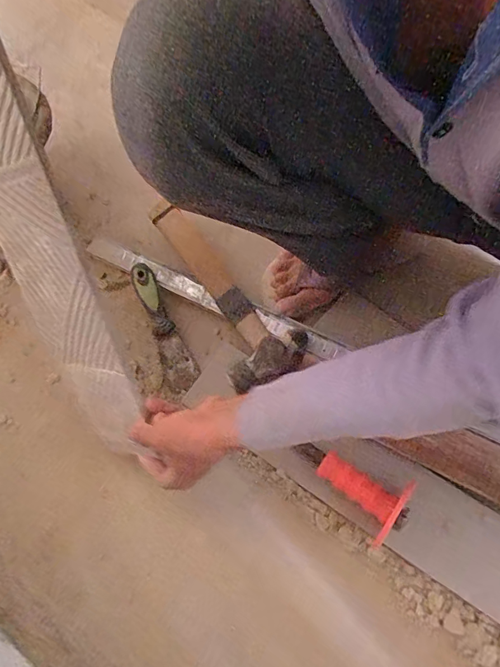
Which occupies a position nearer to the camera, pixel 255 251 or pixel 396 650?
pixel 396 650

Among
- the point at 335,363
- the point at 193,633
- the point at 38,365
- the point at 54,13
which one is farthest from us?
the point at 54,13

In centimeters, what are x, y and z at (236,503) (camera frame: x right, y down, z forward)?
(-1.6, 20.2, 50.6)

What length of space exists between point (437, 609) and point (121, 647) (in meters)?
0.324

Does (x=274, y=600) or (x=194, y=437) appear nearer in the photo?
(x=194, y=437)

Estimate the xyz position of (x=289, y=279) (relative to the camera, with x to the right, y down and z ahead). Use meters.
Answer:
(0.054, -0.074, 0.583)

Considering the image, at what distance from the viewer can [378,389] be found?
326 millimetres

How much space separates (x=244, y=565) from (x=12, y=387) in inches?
14.71

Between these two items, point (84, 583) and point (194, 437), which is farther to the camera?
point (84, 583)

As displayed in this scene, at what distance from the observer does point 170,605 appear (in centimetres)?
45.6

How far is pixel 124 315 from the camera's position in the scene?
0.603 metres

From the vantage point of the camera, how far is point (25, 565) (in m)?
0.459

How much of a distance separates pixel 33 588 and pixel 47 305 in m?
0.300

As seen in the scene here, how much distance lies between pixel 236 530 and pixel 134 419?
180mm

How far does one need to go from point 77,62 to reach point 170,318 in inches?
25.48

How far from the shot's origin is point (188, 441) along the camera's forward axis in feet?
1.281

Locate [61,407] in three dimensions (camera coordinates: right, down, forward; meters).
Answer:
(-0.248, 0.098, 0.560)

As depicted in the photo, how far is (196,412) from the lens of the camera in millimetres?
410

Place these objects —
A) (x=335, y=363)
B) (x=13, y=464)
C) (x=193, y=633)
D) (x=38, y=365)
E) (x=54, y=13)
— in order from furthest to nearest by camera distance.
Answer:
(x=54, y=13), (x=38, y=365), (x=13, y=464), (x=193, y=633), (x=335, y=363)

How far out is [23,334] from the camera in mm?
600

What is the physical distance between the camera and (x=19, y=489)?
0.499 meters

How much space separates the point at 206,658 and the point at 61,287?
15.83 inches

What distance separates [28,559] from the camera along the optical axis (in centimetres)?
46.4
